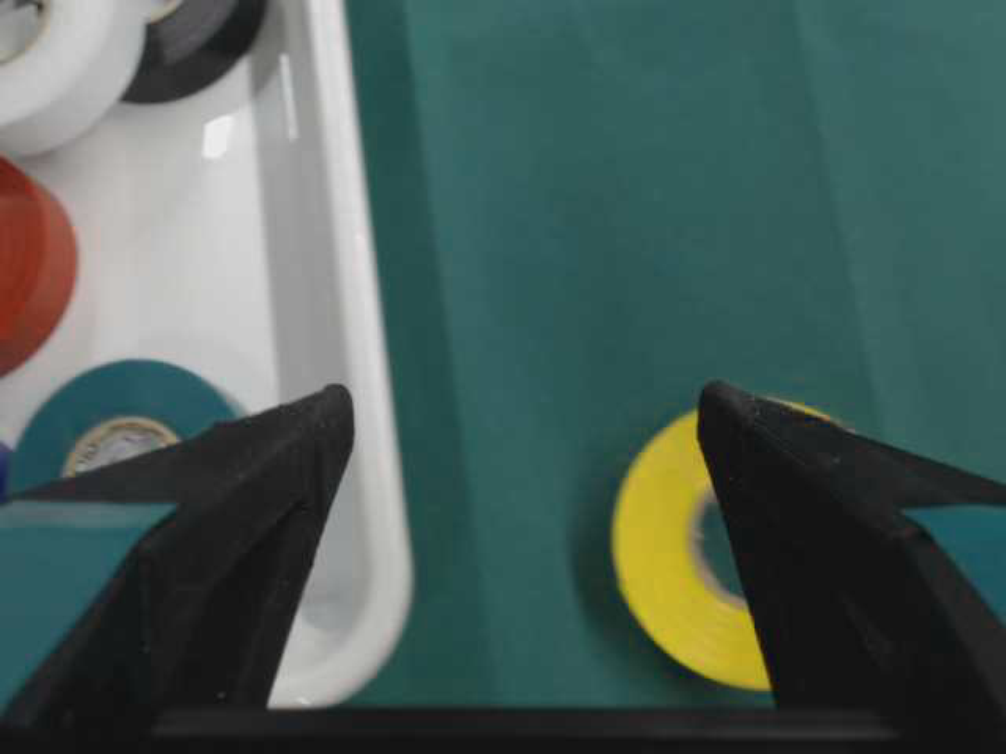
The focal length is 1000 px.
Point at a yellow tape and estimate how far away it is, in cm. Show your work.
Pixel: (660, 549)
Edge pixels: (644, 448), (705, 677)
Size in the image = sqrt((705 - 644)**2 + (677 - 448)**2) = 237 px
Actual size ~ 5.9 cm
Depth = focal length * actual size / size in the image = 1000 * 5.9 / 237 = 24.9 cm
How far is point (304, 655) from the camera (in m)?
0.250
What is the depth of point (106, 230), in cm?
32.0
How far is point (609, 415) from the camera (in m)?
0.286
